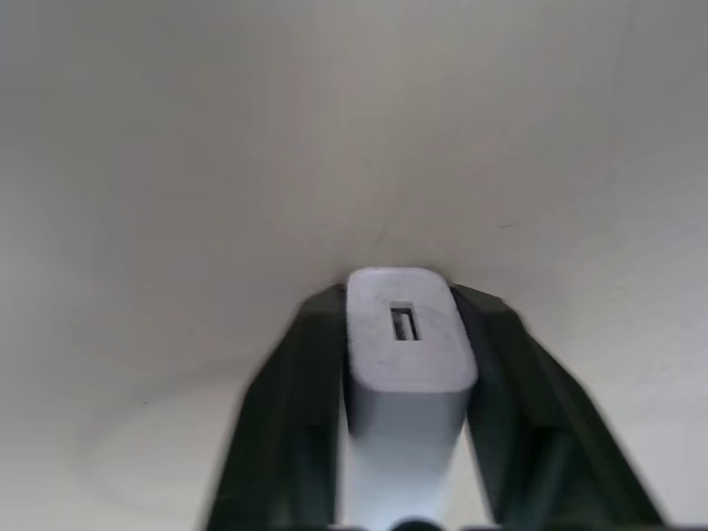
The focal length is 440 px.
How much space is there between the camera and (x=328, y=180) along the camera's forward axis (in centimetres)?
8.4

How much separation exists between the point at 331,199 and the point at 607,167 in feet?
0.179

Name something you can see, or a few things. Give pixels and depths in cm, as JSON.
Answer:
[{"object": "charger", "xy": [403, 333], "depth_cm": 8.9}]

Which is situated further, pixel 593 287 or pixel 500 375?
pixel 593 287

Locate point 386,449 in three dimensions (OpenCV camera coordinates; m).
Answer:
(0.006, 0.036, 0.086)

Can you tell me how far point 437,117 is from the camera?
78 millimetres

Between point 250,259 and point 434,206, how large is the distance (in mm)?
40

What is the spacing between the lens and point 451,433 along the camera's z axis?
0.274 feet

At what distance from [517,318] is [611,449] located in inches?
1.05

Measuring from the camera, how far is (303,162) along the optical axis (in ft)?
0.266

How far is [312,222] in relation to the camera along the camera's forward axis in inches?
3.49

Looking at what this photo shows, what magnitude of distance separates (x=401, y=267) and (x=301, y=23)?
0.050m

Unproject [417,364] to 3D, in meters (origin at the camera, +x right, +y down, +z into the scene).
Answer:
(0.012, 0.018, 0.081)

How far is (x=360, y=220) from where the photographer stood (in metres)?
0.089

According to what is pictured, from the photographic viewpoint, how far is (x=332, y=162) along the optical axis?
0.081 m

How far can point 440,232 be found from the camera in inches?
3.60
